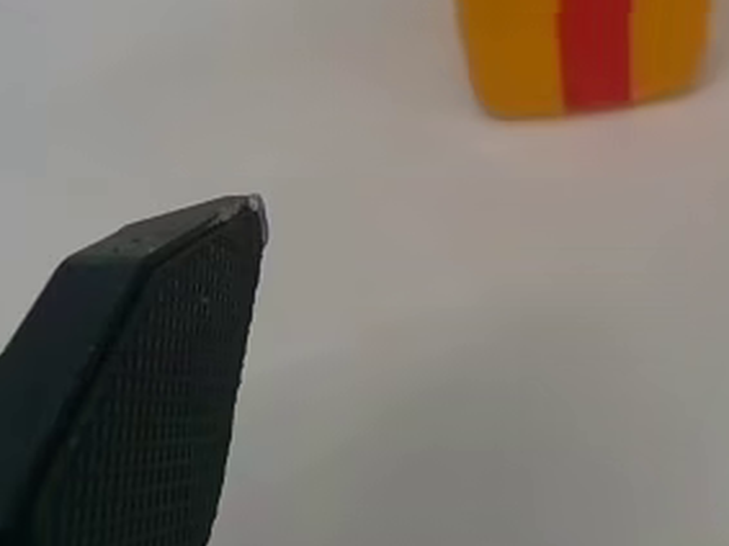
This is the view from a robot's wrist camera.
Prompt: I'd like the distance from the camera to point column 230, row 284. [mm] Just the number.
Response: 97

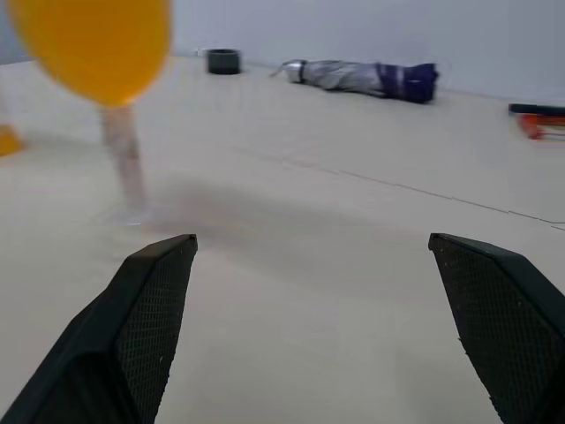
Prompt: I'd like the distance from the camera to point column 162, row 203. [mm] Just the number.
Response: 232

